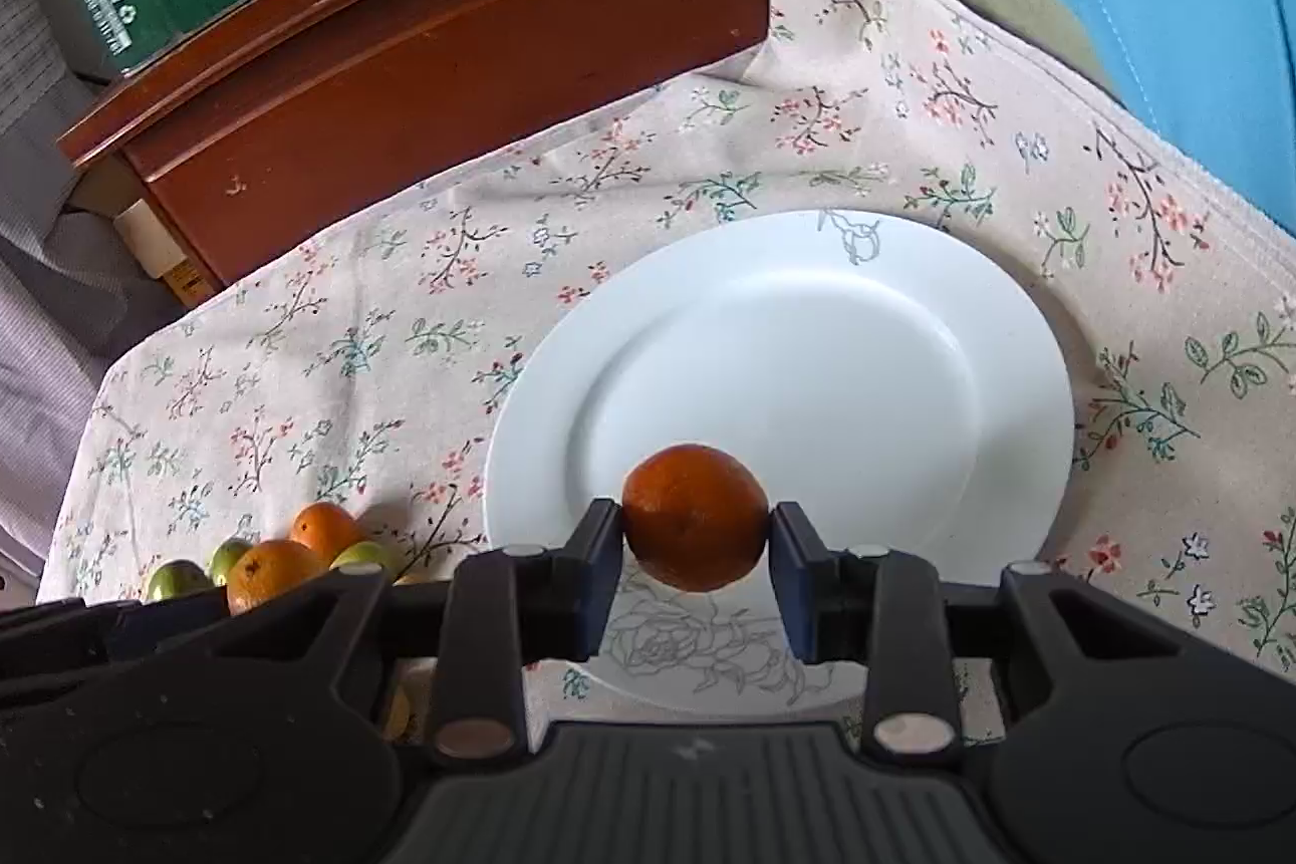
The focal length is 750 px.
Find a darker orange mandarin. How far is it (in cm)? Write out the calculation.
Position in the image: (697, 517)
Endpoints: (696, 443), (696, 593)
Size in pixels = 593 - 443 = 150 px
Real size ≈ 2.9 cm
Depth = focal length · real size / size in pixels = 750 · 2.9 / 150 = 14.5 cm
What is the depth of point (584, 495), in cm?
26.1
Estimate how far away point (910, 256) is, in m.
0.281
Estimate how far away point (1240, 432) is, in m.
0.180
